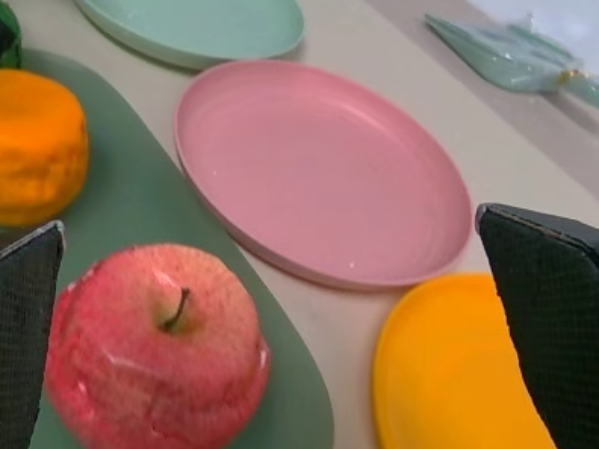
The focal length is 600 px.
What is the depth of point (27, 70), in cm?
37.1
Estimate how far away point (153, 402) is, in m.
0.19
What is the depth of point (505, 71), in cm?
59.1
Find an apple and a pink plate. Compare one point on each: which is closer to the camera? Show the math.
Apple: at (156, 369), depth ~ 18.9 cm
Pink plate: at (315, 171), depth ~ 39.3 cm
Depths: 18.9 < 39.3
Closer to the camera: apple
